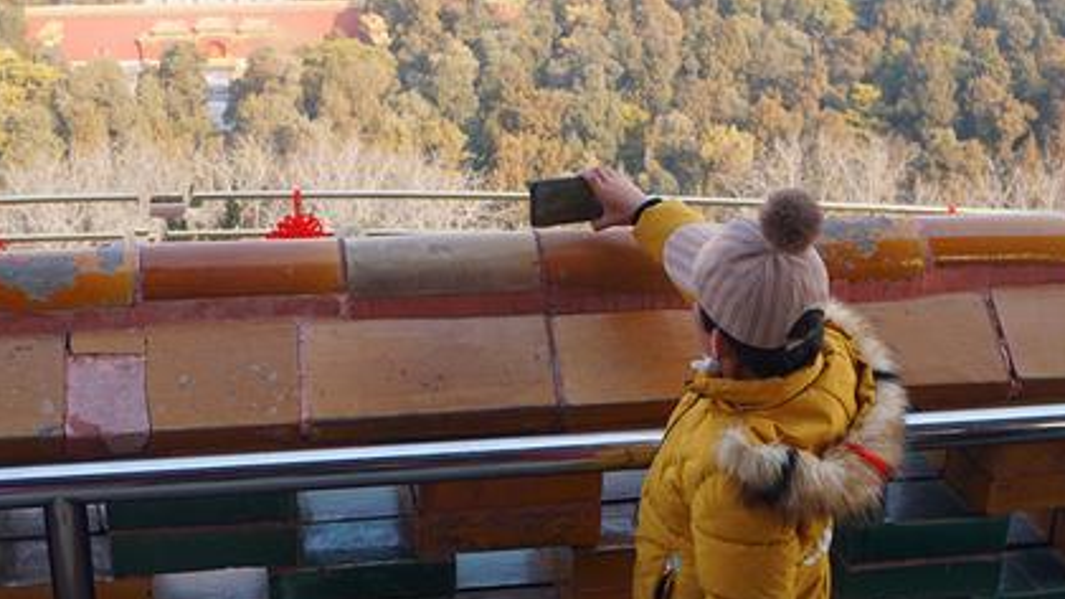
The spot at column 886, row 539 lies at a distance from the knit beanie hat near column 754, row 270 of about 0.52 metres.
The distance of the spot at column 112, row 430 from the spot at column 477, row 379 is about 0.62 metres.
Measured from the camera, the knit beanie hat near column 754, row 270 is 3.75 metres away.
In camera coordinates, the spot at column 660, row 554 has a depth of 3.78 metres.
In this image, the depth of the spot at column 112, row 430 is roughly 3.78 metres.
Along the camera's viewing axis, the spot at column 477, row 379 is 3.81 metres out.
